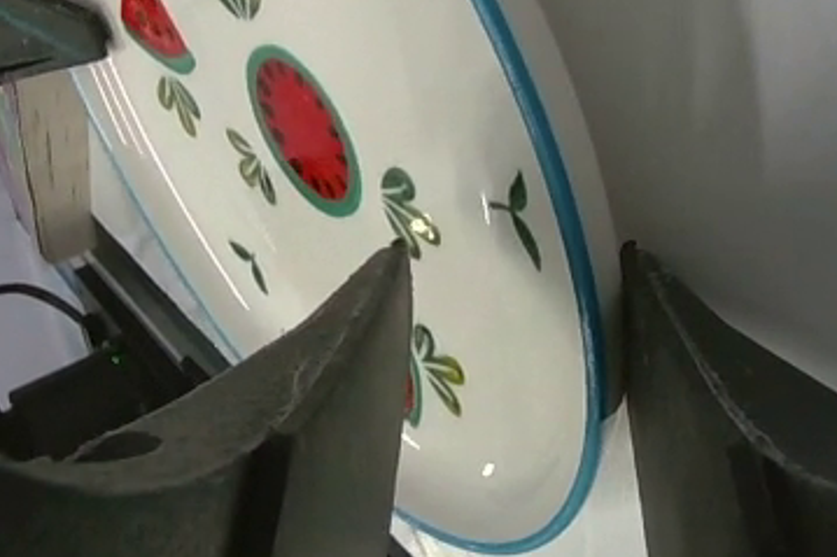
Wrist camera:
[request] Relative to my fingertips, how far to the side is the plate at <416, 50> (cm)?
[reply] 1.7 left
[request] how far forward along the gripper's axis is the plate at <416, 50> relative to the finger tips
I need it in cm. Number only.
[reply] 3.1
